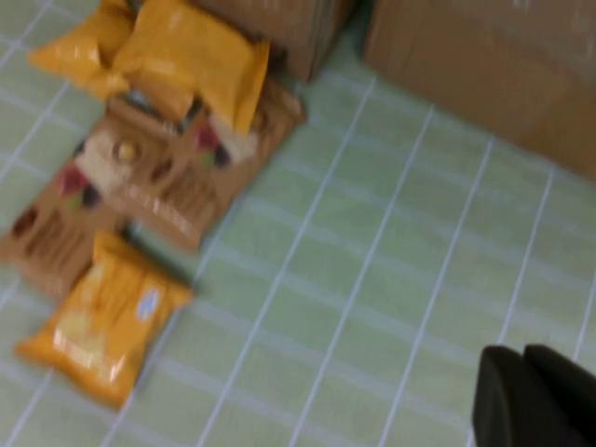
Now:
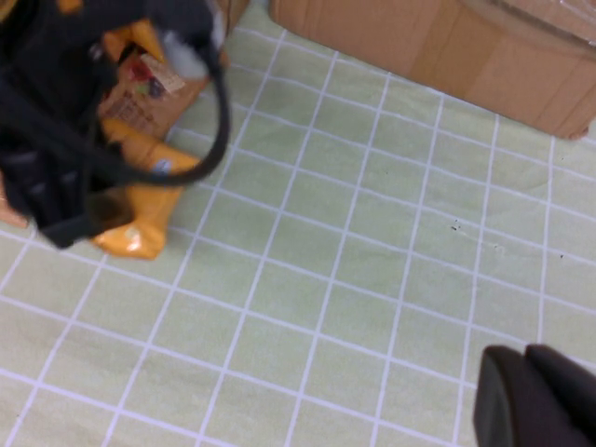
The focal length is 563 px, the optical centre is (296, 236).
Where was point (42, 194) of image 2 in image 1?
moved
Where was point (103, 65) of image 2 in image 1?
moved
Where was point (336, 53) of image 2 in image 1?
[431, 108]
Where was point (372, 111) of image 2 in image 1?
[467, 186]
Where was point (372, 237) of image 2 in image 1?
[448, 353]
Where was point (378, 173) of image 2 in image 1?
[464, 270]
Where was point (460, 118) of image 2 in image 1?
[571, 202]
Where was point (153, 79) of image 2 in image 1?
[219, 148]
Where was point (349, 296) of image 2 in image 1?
[415, 427]
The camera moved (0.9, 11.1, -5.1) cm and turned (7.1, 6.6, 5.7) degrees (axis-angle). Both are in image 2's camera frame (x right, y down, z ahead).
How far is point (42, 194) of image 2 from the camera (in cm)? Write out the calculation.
Same point in image 1: it moved, so can't triangulate
Depth: about 24.5 cm
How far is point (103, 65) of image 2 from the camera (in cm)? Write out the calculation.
Same point in image 1: it moved, so can't triangulate
Depth: about 25.9 cm
